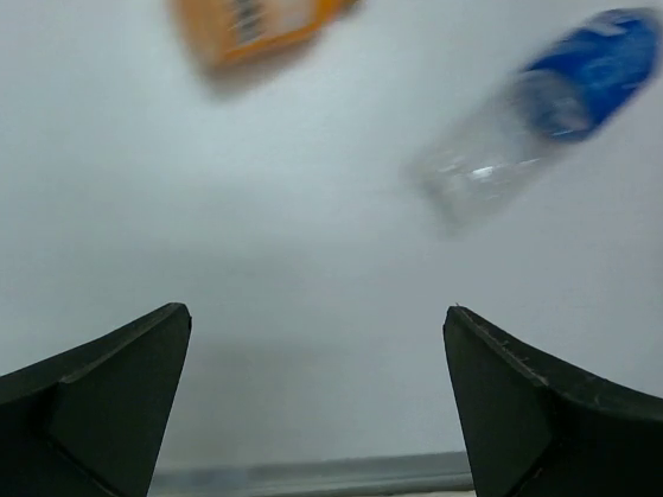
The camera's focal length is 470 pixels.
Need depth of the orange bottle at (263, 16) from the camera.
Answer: about 24.3 centimeters
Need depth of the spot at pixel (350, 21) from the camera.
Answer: about 30.9 centimeters
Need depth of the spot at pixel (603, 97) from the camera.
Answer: about 29.5 centimeters
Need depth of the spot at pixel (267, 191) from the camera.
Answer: about 31.0 centimeters
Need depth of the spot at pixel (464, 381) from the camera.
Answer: about 12.6 centimeters
